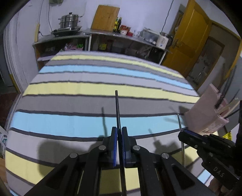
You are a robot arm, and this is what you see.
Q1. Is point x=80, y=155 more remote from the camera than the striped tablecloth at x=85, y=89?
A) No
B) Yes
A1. A) No

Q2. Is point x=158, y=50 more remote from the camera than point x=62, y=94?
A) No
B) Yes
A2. B) Yes

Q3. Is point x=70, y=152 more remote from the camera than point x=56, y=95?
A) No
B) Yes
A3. A) No

